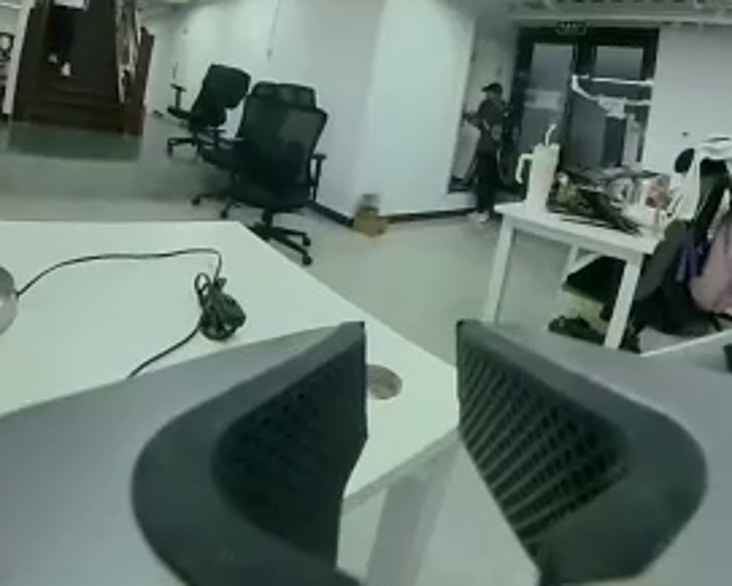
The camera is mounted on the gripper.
closer to camera: the surface at [112, 209] or the surface at [525, 125]?
Answer:
The surface at [112, 209]
Check: the surface at [655, 49] nearer than 1.3 metres to camera? (yes/no)
Answer:
No
Please identify which of the inline switch near [220, 306] and the surface at [530, 28] is nearest the camera.
Answer:
The inline switch near [220, 306]
Which is farther out, the surface at [268, 314] or the surface at [344, 252]?
Answer:
The surface at [344, 252]
Report the depth value at the surface at [687, 36]. No need to be exact.
Answer:
3.0 metres
How far are the surface at [655, 49] and the inline switch near [220, 306] from each other? No need to be exact.
Answer:
5.0 metres
